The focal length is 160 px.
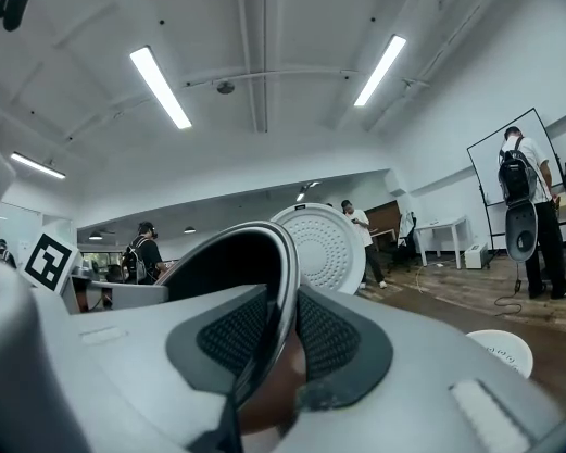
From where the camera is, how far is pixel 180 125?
67.40 inches

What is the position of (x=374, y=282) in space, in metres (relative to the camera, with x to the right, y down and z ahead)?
(1.580, 1.019, 2.628)

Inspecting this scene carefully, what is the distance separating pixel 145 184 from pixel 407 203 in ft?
18.651

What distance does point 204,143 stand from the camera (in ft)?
9.507

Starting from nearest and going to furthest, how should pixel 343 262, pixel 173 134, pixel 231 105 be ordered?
pixel 343 262 → pixel 231 105 → pixel 173 134

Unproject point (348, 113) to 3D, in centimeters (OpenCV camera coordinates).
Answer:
(124.8, -210.8, 253.8)

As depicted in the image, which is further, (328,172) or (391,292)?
(328,172)

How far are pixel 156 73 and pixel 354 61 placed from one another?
2.611 meters

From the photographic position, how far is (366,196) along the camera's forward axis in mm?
4399

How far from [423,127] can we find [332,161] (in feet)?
6.192

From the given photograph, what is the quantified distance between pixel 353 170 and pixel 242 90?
2577 millimetres

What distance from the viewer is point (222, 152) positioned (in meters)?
2.939

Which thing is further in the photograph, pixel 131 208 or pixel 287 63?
pixel 131 208

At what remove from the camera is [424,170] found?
7.962 feet

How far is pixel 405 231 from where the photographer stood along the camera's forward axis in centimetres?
281.4

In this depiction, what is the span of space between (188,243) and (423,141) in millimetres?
6364

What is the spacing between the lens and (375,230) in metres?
4.191

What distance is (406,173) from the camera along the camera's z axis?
287.9 centimetres

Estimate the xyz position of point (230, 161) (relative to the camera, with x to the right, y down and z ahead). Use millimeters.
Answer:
(-1024, -1254, 2949)

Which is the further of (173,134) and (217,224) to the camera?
(217,224)

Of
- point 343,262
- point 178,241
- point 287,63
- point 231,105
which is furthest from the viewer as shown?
point 178,241

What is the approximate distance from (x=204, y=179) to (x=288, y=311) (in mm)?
3298

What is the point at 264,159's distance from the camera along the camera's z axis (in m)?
3.008
